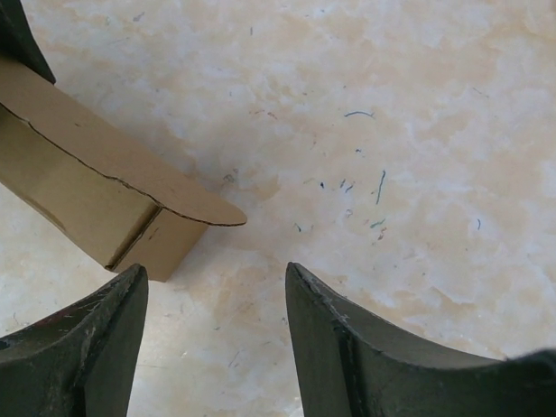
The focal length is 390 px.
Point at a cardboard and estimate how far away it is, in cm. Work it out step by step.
Position in the image: (126, 207)
Edge pixels: (29, 203), (91, 112)
Apparent size = sqrt((91 - 29)^2 + (203 - 112)^2) = 110 px
Actual size: about 5.2 cm
Depth = focal length * actual size / apparent size = 390 * 5.2 / 110 = 18.4 cm
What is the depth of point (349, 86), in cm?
28.1
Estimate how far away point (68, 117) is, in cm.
17.1
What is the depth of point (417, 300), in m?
0.246
